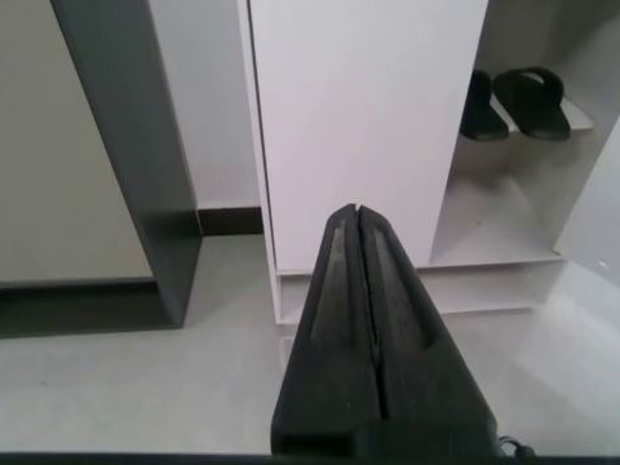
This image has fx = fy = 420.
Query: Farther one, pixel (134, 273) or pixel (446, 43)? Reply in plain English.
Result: Between pixel (134, 273) and pixel (446, 43), the object deeper in the scene is pixel (134, 273).
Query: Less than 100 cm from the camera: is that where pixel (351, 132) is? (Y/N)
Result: Y
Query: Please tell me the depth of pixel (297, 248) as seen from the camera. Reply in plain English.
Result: Seen from the camera, pixel (297, 248) lies at a depth of 60.9 cm.
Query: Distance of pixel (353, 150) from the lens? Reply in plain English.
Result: The distance from the camera to pixel (353, 150) is 50.8 cm.
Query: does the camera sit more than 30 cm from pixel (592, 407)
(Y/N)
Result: Y
